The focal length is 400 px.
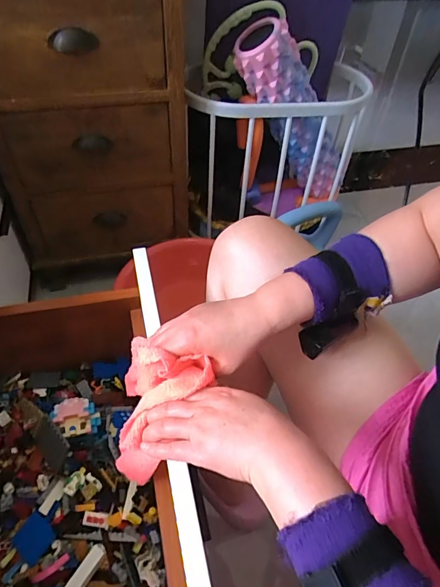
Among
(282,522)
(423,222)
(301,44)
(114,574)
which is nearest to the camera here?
(282,522)

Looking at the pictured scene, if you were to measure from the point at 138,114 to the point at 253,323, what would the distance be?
22.25 inches

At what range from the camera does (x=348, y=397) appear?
1.577 ft

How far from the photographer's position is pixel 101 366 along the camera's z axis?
27.34 inches

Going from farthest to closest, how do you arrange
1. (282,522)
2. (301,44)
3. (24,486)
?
1. (301,44)
2. (24,486)
3. (282,522)

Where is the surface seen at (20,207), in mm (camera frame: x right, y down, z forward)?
(-438, -188, 881)

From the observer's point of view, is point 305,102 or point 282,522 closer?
point 282,522

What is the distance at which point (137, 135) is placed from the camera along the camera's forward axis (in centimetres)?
81.0

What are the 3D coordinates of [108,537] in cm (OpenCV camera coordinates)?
(-14.1, 30.9, 50.8)

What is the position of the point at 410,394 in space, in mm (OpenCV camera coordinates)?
(229, 122, 482)

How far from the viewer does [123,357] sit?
2.289 ft

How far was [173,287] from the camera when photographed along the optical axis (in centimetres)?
104.7

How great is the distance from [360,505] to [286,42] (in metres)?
0.78

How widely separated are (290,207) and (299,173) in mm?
108

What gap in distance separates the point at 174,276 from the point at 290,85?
20.08 inches

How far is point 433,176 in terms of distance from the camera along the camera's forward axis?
157.6cm

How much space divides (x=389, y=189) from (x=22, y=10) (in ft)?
4.14

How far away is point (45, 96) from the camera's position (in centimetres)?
70.3

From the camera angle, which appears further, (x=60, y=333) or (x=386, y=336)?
(x=60, y=333)

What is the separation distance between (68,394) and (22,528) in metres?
0.19

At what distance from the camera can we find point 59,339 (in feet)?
2.15

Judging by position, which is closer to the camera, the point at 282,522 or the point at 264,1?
the point at 282,522

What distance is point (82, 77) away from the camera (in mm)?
709
